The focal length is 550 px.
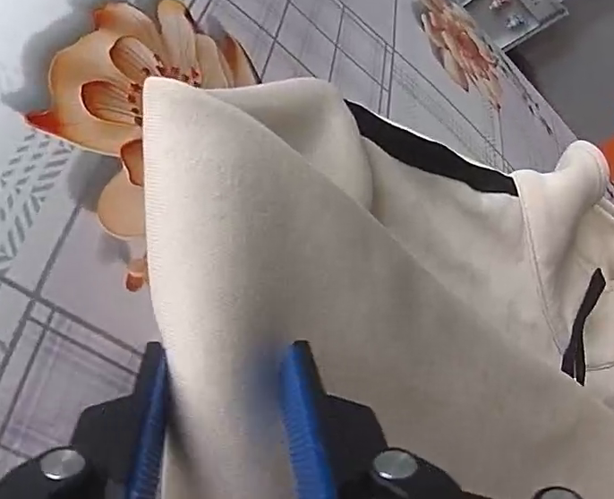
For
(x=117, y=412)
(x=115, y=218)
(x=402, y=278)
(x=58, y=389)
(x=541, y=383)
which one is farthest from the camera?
(x=541, y=383)

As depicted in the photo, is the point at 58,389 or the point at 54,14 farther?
the point at 54,14

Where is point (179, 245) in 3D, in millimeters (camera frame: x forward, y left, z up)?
(114, 27, 1)

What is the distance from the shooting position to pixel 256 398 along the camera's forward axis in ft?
0.369

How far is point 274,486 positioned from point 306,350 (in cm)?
3.2

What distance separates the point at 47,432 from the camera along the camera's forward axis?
10.4 centimetres

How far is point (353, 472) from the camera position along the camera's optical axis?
79 millimetres

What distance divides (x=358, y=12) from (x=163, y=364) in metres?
0.214

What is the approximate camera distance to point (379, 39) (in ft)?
0.860

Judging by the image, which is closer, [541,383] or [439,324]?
[439,324]

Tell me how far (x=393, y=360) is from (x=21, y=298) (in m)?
0.098

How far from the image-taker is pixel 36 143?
0.123 metres

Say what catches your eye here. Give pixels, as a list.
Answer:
- cream jacket (450, 272)

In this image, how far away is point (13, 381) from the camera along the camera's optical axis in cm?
10.3

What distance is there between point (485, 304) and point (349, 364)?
112 millimetres

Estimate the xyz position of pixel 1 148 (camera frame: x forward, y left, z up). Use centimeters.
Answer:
(11.6, 7.3, 2.5)

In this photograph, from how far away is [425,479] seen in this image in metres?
0.075

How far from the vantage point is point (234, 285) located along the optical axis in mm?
115
